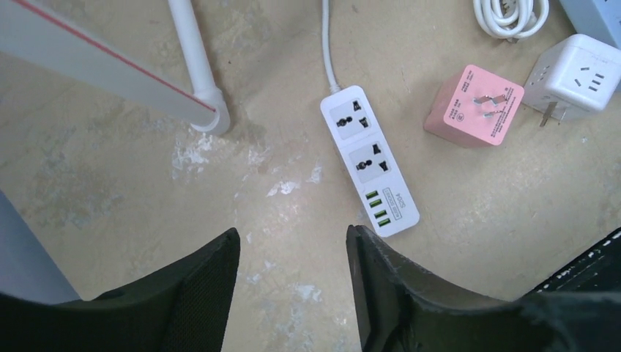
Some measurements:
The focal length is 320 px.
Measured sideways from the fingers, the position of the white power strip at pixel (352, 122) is 47 millimeters to the right.
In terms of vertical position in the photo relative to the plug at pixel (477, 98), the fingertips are further down.
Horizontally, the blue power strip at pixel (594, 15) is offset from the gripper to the right.
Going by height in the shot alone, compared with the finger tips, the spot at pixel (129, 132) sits higher.
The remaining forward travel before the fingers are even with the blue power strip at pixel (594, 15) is 236 millimeters.
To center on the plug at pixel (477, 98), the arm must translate right.
